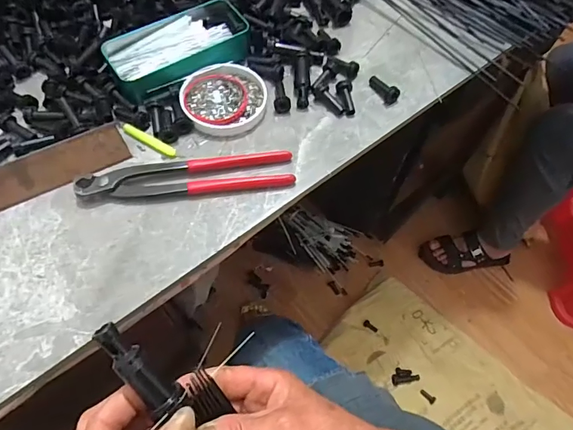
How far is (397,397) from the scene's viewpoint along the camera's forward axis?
1.070 metres

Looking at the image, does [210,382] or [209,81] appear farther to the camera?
[209,81]

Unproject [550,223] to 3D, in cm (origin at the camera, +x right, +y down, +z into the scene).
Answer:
(86.6, 2.6, 137.0)

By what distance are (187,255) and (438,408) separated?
94.8cm

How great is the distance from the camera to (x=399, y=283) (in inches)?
46.48

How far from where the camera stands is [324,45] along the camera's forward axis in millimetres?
498

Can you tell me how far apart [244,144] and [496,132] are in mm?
850

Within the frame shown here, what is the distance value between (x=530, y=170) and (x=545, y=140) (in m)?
0.097

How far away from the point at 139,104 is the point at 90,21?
0.126 meters

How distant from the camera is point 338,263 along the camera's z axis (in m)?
1.217

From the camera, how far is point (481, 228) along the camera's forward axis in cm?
122.5

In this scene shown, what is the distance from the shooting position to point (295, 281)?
3.930ft

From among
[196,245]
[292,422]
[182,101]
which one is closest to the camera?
[292,422]

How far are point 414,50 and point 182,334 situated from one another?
889 millimetres

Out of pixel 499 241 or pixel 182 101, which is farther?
pixel 499 241

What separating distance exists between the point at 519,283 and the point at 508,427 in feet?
1.299

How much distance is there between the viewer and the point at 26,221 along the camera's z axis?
0.390 meters

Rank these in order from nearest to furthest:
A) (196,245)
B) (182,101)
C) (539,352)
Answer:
(196,245), (182,101), (539,352)

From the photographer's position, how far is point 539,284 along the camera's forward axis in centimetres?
141.2

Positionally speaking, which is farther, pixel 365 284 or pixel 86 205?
pixel 365 284

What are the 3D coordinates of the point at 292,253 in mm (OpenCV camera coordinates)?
(17, 112, 1234)

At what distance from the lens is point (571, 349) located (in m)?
1.158

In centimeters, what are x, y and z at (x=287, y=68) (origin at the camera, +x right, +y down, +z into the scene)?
(0.1, -17.4, 50.2)
